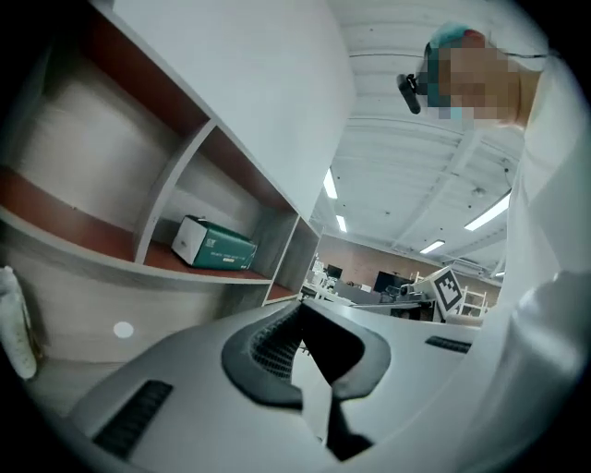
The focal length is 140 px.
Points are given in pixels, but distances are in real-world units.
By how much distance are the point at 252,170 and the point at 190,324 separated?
17.50 inches

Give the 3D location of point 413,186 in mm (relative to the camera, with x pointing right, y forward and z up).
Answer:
(2045, 1955, 875)

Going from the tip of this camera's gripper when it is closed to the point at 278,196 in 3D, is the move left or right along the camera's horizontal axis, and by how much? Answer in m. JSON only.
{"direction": "left", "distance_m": 0.054}

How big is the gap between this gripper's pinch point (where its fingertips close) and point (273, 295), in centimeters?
40.2

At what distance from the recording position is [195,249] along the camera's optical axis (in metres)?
0.20

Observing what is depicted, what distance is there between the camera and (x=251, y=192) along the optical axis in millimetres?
382

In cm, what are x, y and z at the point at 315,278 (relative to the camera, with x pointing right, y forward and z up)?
(37.6, 272.4, -85.9)

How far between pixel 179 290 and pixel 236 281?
0.568ft

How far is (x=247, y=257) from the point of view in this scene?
32.0 cm

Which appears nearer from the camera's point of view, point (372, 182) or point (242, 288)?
point (242, 288)

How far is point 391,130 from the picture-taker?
1.37m

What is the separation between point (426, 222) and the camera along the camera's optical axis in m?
2.38

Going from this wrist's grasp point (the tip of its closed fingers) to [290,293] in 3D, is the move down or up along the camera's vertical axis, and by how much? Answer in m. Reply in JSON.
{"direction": "down", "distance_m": 0.192}

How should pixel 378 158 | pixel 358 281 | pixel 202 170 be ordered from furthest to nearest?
pixel 358 281
pixel 378 158
pixel 202 170

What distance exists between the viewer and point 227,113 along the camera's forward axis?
25.4cm

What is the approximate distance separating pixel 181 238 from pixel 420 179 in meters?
2.90

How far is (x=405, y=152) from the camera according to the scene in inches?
60.60

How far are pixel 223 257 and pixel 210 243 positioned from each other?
47 mm

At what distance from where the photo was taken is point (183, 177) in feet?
0.76

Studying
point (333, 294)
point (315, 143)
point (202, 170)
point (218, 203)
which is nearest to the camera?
point (202, 170)

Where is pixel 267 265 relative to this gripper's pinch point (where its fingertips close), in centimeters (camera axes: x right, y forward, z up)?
(-9.6, 29.8, -3.6)

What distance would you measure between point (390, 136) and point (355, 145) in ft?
1.76

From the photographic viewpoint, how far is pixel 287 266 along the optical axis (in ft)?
2.16

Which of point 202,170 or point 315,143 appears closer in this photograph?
point 202,170

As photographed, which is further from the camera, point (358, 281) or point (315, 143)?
point (358, 281)

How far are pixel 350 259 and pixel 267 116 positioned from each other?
4.26 meters

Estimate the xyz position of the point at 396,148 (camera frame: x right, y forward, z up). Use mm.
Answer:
(1440, 1562, 1266)
